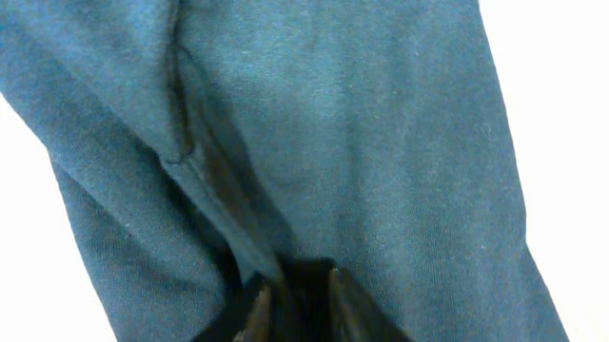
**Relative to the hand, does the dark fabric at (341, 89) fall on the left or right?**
Right.

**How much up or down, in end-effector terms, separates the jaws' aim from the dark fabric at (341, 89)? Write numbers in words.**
Up: five centimetres.

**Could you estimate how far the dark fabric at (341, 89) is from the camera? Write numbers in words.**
Eleven centimetres.

